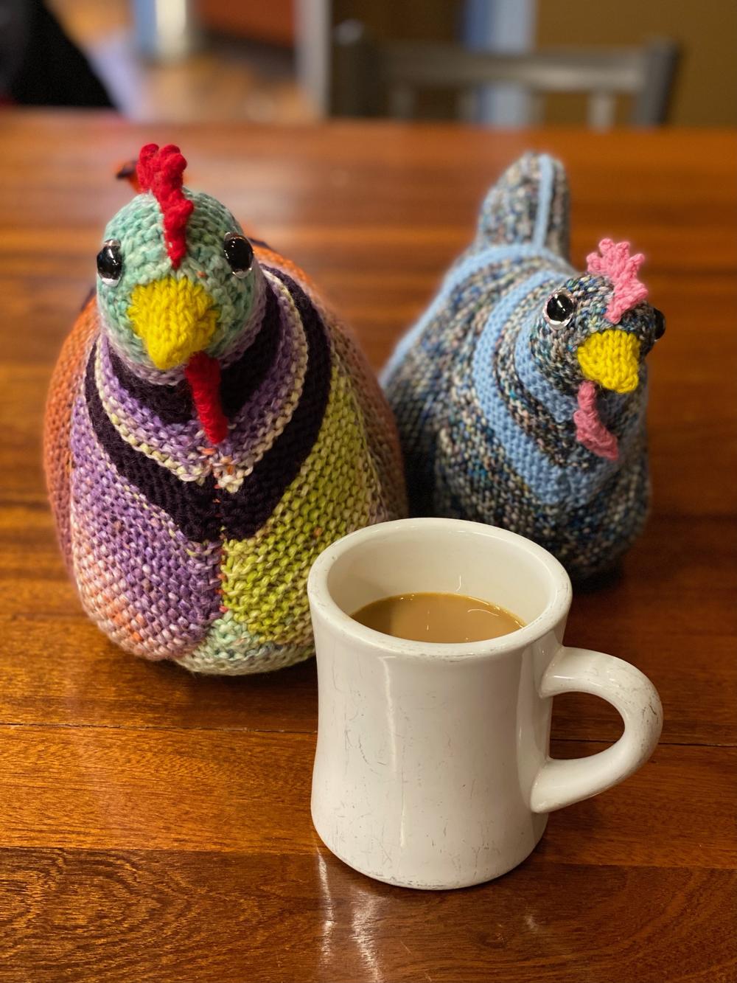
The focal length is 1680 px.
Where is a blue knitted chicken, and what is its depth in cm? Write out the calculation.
Position in the image: (531, 380)
Opposite edges: (522, 159), (572, 575)
Span in the image = √((572 - 522)² + (575 - 159)²) = 419 px
Actual span ≈ 20.1 cm
Depth = focal length · actual span / span in the image = 1680 · 20.1 / 419 = 80.6 cm
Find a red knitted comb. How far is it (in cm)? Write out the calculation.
Position in the image: (167, 194)
Opposite edges: (155, 144), (178, 266)
Span in the image = √((178 - 155)² + (266 - 144)²) = 124 px
Actual span ≈ 4.9 cm
Depth = focal length · actual span / span in the image = 1680 · 4.9 / 124 = 66.4 cm
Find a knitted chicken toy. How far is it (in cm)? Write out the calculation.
Position in the image: (211, 436)
Opposite edges: (175, 148), (226, 672)
Span in the image = √((226 - 175)² + (672 - 148)²) = 526 px
Actual span ≈ 22.4 cm
Depth = focal length · actual span / span in the image = 1680 · 22.4 / 526 = 71.5 cm
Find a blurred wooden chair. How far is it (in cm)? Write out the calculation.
Position in the image: (473, 71)
Opposite edges: (334, 71), (671, 82)
Span in the image = √((671 - 334)² + (82 - 71)²) = 337 px
Actual span ≈ 37.2 cm
Depth = focal length · actual span / span in the image = 1680 · 37.2 / 337 = 185.4 cm
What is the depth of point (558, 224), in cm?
91.5
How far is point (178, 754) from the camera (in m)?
0.748
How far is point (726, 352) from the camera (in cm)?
118.5
